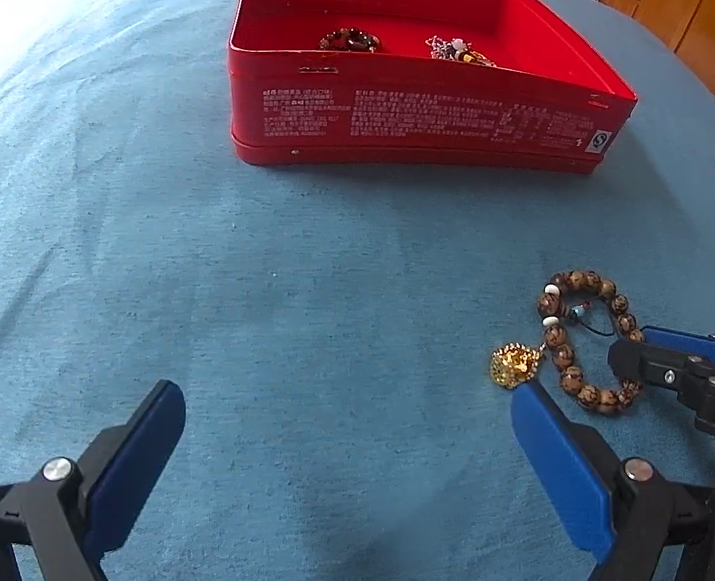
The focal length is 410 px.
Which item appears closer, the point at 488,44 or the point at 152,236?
the point at 152,236

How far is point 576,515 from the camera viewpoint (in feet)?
0.225

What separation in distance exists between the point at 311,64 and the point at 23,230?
17.8 centimetres

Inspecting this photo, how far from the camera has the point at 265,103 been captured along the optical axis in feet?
0.586

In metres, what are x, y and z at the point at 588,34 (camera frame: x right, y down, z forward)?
(0.339, -0.367, 0.440)

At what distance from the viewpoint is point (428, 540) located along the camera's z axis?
13.3 centimetres

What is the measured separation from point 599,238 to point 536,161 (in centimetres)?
6.3

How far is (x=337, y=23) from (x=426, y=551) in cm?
39.1

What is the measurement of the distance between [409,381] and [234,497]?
0.083 metres

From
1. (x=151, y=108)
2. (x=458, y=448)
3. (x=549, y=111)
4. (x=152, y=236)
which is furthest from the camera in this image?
(x=151, y=108)

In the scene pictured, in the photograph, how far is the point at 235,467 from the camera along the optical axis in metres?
0.138

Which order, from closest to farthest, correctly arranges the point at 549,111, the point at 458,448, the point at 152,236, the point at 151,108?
the point at 458,448 < the point at 152,236 < the point at 549,111 < the point at 151,108

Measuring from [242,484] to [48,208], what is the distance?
18.0 cm

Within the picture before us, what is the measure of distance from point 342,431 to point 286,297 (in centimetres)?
6.1

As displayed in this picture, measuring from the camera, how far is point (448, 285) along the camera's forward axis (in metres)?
0.189

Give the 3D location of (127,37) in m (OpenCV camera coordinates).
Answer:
(-0.210, -0.230, 0.279)

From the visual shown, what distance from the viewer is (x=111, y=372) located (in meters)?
0.146

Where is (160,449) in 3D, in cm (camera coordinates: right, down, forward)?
(-5.0, 4.2, 9.2)

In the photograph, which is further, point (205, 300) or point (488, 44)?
point (488, 44)

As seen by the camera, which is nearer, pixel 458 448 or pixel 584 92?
pixel 458 448

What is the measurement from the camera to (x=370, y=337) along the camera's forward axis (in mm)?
171

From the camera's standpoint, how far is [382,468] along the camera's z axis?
0.479 feet

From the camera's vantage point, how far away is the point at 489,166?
0.236 m
